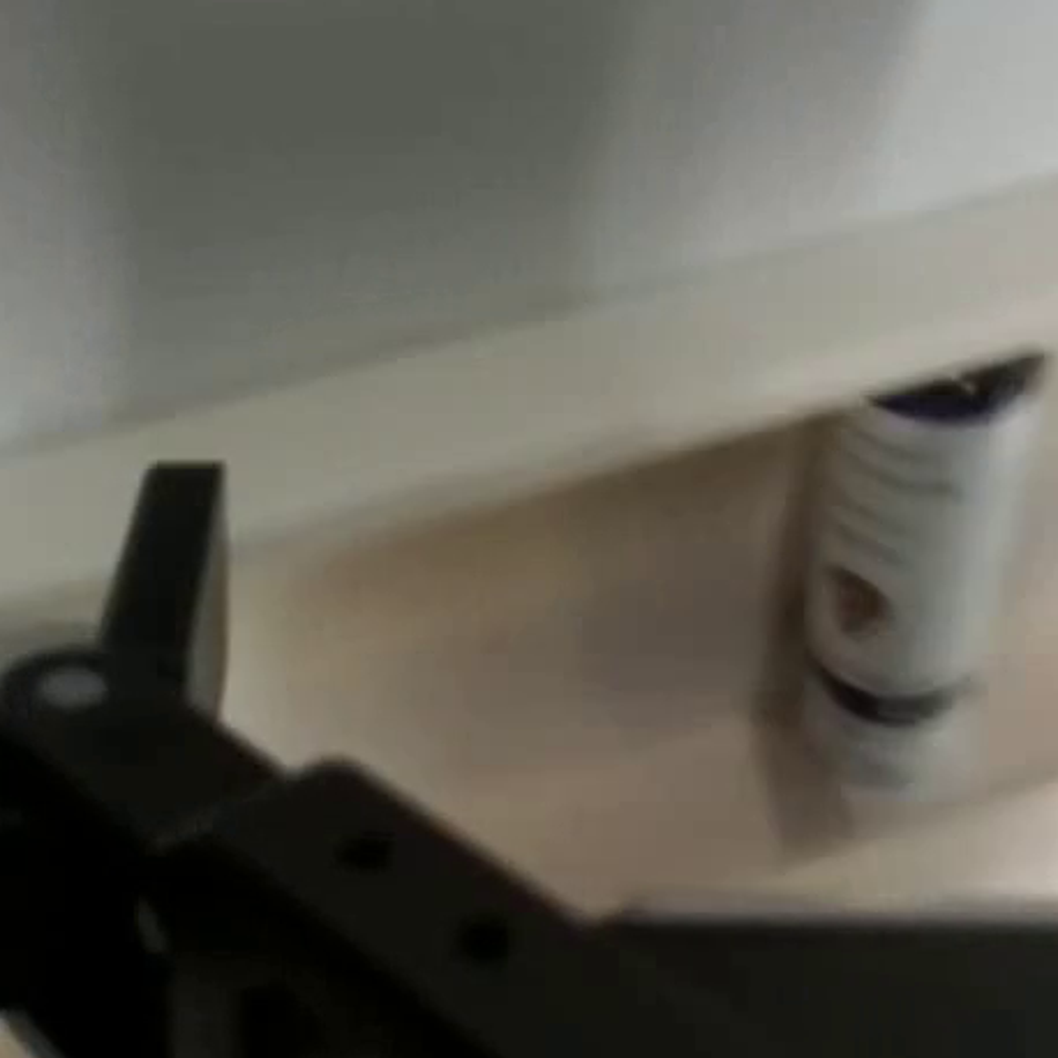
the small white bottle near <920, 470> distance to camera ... 20 cm
